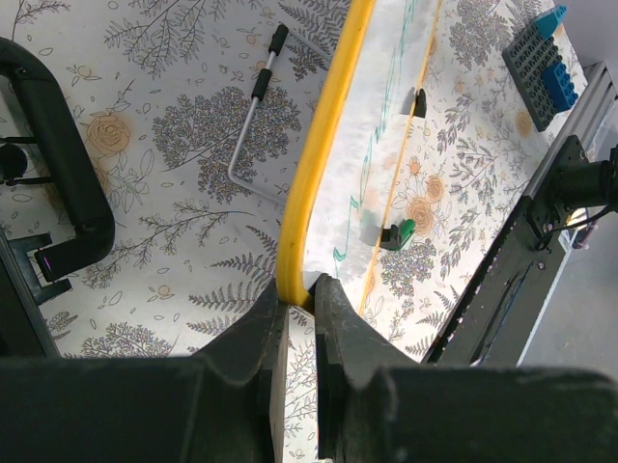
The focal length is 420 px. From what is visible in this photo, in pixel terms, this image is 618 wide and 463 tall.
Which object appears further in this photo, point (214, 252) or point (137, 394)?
point (214, 252)

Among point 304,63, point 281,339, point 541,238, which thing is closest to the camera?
point 281,339

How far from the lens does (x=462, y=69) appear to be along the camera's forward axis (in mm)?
511

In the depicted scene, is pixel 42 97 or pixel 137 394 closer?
pixel 137 394

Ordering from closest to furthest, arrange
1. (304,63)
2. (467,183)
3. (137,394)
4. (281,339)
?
(137,394) → (281,339) → (304,63) → (467,183)

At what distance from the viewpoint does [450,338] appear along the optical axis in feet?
1.507

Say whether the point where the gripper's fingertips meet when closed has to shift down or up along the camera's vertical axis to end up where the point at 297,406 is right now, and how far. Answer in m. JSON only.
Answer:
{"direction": "down", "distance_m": 0.128}

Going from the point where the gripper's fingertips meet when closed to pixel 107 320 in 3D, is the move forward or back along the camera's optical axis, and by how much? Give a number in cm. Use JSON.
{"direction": "forward", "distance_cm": 12.7}

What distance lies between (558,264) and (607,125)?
324 millimetres

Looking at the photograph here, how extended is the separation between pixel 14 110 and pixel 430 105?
0.393 metres

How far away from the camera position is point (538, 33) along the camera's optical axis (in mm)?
609

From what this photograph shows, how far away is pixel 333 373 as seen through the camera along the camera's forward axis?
7.0 centimetres

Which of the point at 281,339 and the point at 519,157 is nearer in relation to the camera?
the point at 281,339

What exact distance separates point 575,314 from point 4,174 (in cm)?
70.7

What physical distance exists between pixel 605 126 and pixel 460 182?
442mm

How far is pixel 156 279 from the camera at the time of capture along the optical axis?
0.970 ft

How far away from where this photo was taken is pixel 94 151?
0.919 feet

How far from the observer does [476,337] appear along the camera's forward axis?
1.592 feet

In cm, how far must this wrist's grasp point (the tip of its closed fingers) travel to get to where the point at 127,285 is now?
18.4

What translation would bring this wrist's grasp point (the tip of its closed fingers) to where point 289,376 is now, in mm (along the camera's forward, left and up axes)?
(198, 15, -102)

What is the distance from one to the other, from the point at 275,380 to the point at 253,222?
0.265 m

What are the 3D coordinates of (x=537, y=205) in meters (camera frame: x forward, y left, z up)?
(0.566, -0.314, 0.035)

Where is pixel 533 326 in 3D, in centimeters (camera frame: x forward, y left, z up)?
(55.0, -30.1, -12.8)

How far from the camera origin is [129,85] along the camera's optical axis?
0.296 metres

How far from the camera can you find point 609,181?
533mm

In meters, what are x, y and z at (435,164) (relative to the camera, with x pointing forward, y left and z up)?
(0.470, -0.144, 0.076)

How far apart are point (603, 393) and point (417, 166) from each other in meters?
0.441
